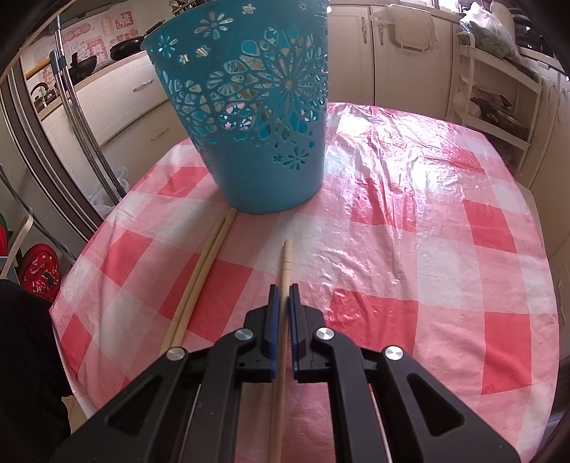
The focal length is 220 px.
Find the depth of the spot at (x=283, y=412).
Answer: 8.7 cm
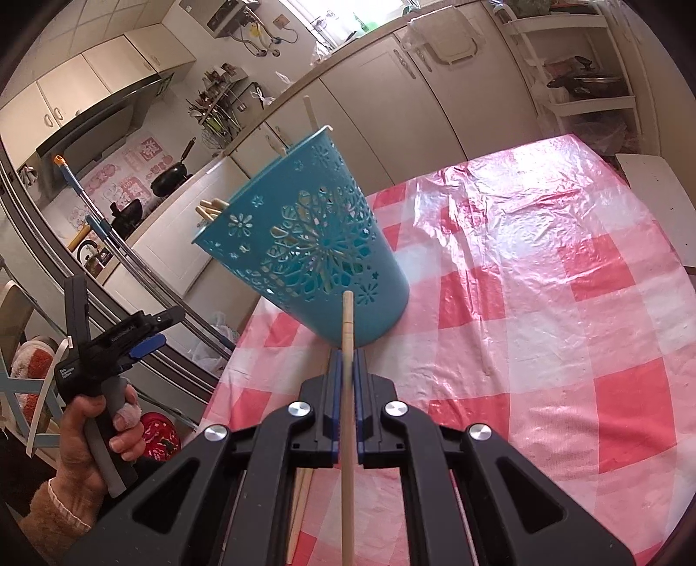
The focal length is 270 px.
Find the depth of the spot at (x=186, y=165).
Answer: 154.9 cm
